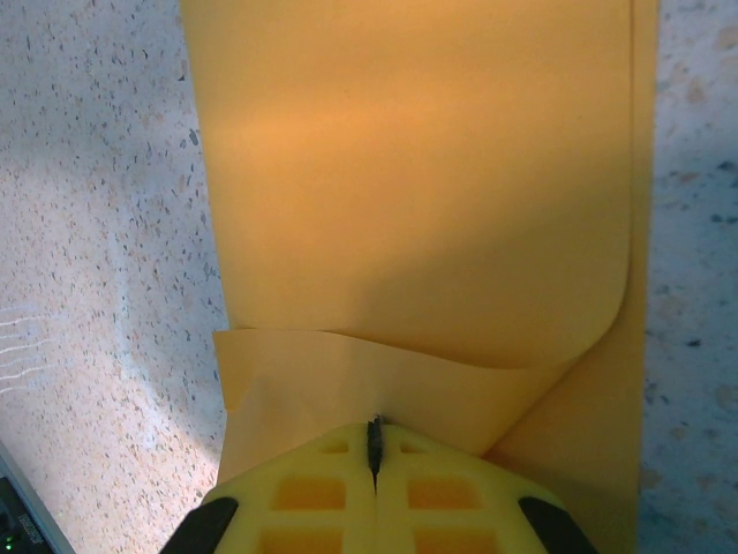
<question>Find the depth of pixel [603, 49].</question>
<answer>5.7 cm or so.</answer>
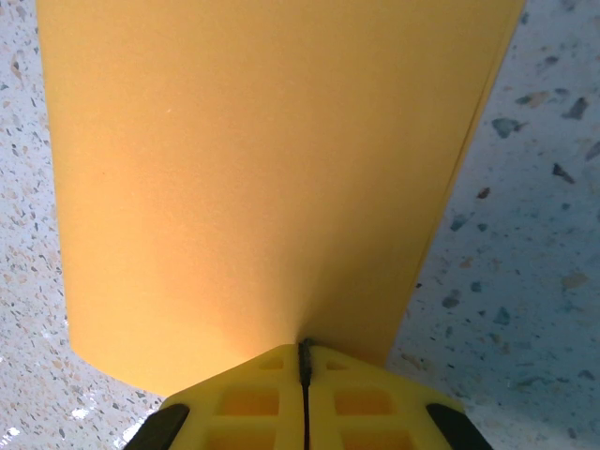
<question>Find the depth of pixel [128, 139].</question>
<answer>9.2 cm or so.</answer>
